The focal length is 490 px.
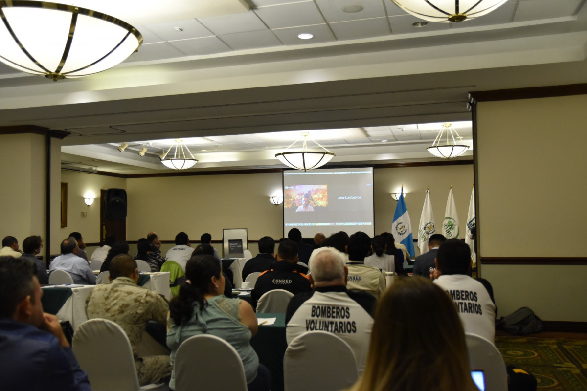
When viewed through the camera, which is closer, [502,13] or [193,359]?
[193,359]

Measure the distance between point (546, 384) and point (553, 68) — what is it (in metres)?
3.33

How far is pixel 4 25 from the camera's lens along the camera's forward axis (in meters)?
3.29

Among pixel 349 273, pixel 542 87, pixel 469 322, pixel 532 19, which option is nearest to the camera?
pixel 469 322

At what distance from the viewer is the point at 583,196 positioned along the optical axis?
19.7ft

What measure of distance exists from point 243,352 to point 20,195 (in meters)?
6.79

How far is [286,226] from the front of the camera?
1394 centimetres

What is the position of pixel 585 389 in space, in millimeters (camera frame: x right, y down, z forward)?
(2393, 1592, 3986)

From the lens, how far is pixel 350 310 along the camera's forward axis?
264 cm

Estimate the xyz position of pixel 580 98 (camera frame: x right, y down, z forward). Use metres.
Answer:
(3.57, -1.20, 6.06)

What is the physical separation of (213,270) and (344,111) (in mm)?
5165

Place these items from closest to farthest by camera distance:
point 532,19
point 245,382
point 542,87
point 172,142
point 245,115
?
point 245,382 → point 532,19 → point 542,87 → point 245,115 → point 172,142

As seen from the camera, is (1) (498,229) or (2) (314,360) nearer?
(2) (314,360)

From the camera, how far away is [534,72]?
5.50 metres

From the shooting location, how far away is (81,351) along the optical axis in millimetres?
2867

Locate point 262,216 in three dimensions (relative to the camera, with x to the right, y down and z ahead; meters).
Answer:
(-0.94, 0.64, 14.70)

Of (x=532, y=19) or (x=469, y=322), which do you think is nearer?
(x=469, y=322)

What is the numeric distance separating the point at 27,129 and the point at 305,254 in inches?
196

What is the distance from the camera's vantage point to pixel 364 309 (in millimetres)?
2666

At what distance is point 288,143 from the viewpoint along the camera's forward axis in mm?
12141

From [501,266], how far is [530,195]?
0.97m

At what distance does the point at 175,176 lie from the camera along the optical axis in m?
15.5

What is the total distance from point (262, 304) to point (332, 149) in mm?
9168
